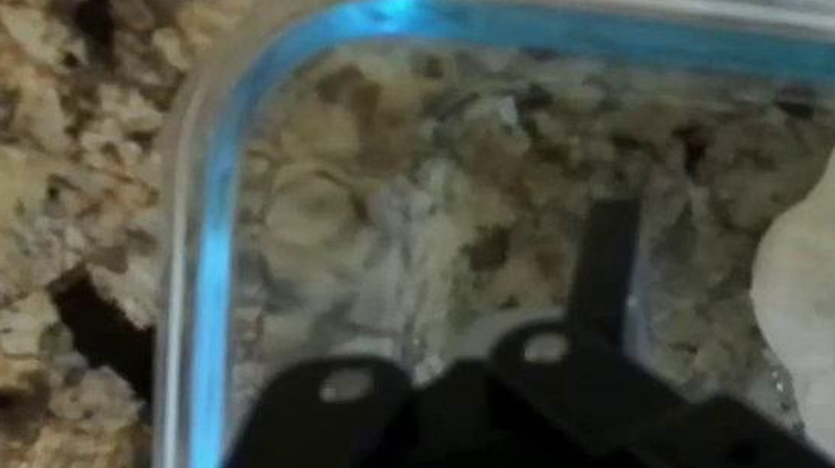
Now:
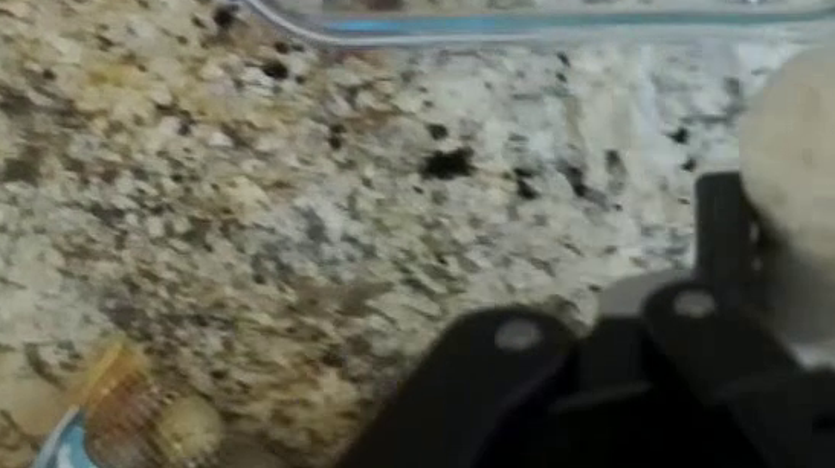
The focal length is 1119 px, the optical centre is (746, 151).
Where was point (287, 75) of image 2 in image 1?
out of view
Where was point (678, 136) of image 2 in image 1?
out of view
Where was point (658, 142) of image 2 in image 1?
out of view
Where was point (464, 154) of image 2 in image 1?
out of view
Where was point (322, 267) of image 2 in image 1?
out of view
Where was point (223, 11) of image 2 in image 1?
out of view
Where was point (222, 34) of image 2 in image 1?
out of view
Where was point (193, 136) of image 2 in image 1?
out of view
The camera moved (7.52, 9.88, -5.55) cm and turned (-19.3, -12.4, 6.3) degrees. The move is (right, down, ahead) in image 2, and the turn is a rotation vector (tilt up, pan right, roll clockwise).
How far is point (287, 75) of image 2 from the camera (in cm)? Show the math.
Match in image 1: out of view, so can't triangulate
Estimated depth ~ 34.2 cm
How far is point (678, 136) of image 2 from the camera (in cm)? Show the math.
Match in image 1: out of view, so can't triangulate
Estimated depth ~ 34.2 cm
